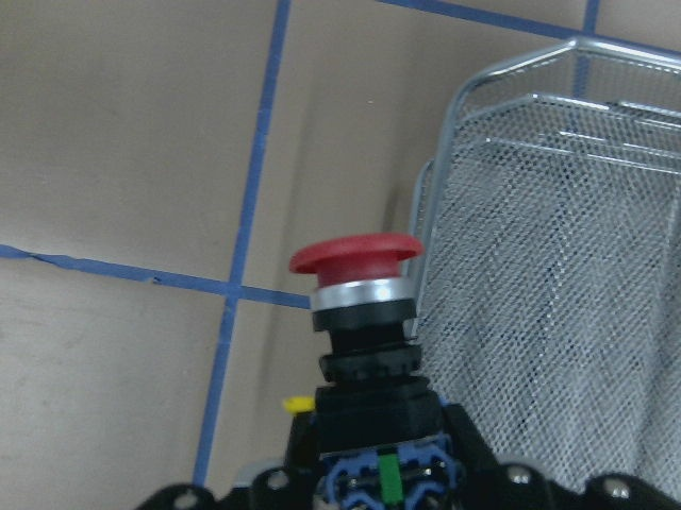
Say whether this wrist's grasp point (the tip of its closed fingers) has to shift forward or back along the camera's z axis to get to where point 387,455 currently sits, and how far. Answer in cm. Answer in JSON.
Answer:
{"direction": "back", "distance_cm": 3.2}

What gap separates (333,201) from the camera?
1.226 feet

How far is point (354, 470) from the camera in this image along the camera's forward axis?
0.129 meters

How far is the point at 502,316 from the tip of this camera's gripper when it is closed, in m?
0.210

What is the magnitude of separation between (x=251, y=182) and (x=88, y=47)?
0.154m

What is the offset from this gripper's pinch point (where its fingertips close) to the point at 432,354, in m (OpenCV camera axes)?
(0.051, 0.012, 0.189)

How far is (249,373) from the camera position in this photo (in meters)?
0.372

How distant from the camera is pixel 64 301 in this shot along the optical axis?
36.4cm

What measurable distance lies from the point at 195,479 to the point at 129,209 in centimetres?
20.8

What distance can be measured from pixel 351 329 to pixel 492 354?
0.228 meters

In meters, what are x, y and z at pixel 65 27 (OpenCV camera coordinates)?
(-0.204, -0.168, 0.362)

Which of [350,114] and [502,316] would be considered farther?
[350,114]

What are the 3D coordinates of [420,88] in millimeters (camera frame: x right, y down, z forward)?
(59, -127, 376)

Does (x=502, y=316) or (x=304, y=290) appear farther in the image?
(x=304, y=290)

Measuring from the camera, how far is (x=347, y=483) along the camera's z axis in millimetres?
129

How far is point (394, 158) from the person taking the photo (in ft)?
1.233

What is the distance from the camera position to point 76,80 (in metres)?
0.362

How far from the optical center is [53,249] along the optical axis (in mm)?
363

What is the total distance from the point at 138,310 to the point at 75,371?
6.5 centimetres

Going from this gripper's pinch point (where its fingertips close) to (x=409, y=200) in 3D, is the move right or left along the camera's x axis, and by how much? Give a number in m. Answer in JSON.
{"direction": "right", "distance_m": 0.039}

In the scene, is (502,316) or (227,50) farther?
(227,50)

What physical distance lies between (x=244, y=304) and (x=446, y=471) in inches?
10.32

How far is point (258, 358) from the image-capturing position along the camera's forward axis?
372 mm

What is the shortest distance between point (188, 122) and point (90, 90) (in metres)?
0.075

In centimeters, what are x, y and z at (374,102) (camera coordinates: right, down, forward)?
(2.4, -11.6, 37.5)
